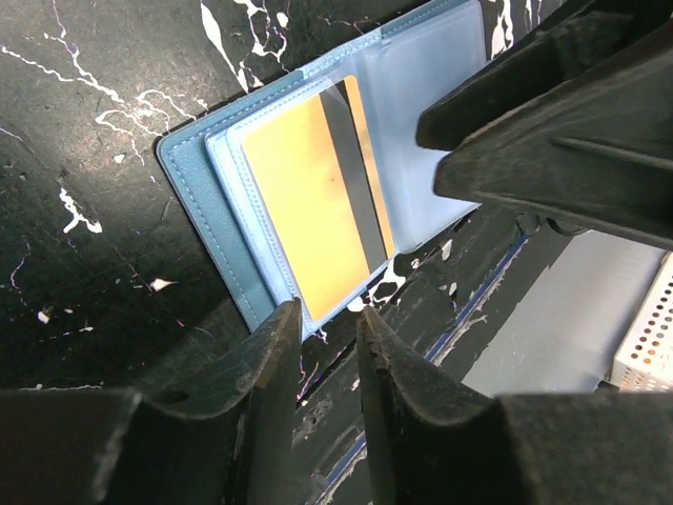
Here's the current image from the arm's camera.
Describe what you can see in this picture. A light blue stitched wallet or card holder lies on a black surface with white, vein-like markings, and a yellow card with a dark stripe sits in its clear sleeve. Dark gripper fingers come in from the bottom and the upper right. At the right edge there is a pale grey area and part of a white object with rows of holes.
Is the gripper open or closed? It is open.
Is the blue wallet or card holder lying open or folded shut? Lying open.
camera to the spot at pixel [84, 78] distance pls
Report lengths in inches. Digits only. 4.7
